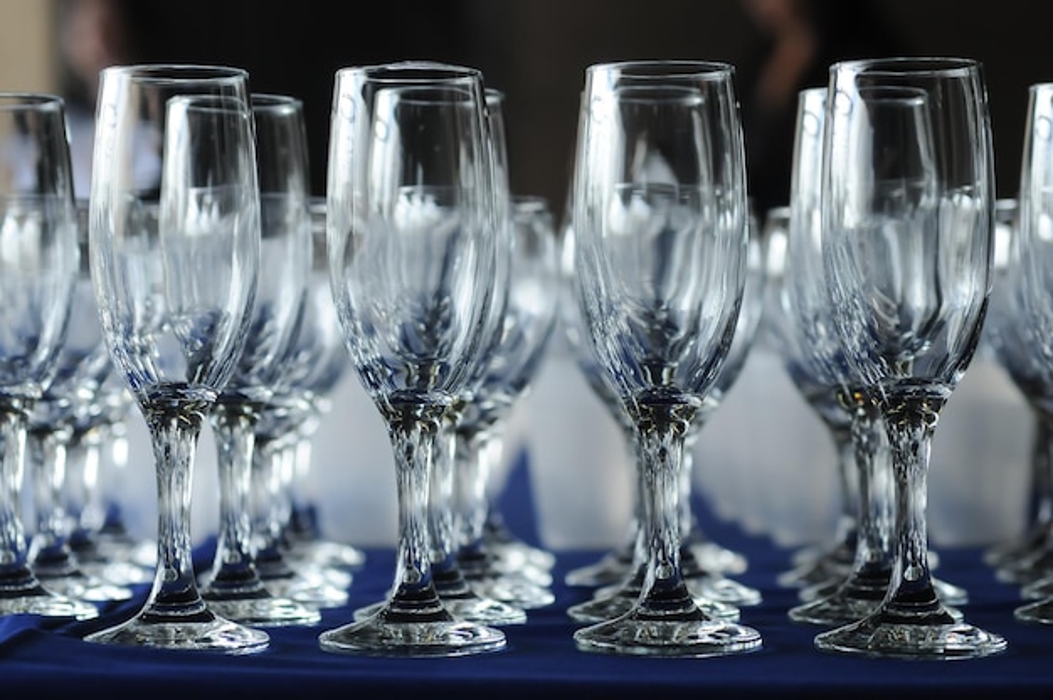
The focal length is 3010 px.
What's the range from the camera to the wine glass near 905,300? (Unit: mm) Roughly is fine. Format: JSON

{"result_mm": 1000}

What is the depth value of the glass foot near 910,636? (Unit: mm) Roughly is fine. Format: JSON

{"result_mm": 982}

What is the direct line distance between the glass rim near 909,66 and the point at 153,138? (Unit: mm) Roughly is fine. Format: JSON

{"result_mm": 258}

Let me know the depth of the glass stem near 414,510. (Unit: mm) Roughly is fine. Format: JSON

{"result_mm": 1020}

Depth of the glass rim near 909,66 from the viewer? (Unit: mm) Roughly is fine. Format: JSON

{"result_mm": 1014}

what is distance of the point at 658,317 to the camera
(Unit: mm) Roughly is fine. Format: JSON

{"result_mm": 1004}

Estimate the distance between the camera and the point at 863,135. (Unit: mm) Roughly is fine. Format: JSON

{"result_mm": 1012}

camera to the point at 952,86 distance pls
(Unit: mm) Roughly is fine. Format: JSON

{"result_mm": 1011}

